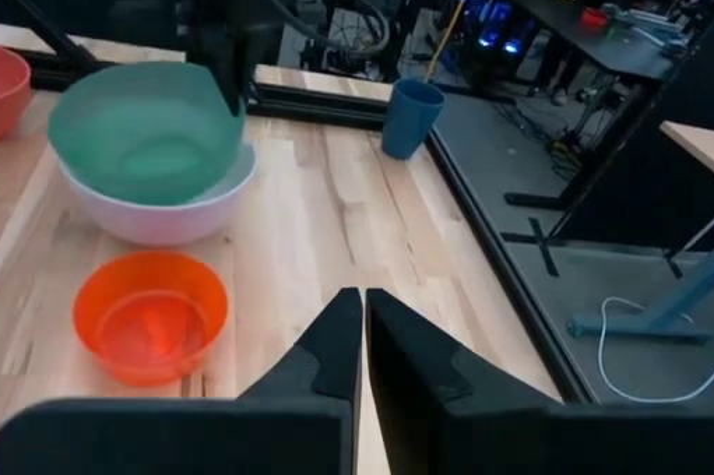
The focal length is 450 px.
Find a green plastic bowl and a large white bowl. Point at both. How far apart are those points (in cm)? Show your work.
Green plastic bowl: at (146, 127), depth ≈ 46.8 cm
Large white bowl: at (153, 225), depth ≈ 39.5 cm
Offset across the image ≈ 10.7 cm
Depth offset = 46.8 - 39.5 = 7.3 cm
Distance = √(offset across the image² + depth offset²) = √(10.7² + 7.3²) = 13.0 cm
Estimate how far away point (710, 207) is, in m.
2.289
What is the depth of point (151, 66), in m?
0.451
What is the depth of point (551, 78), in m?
4.067
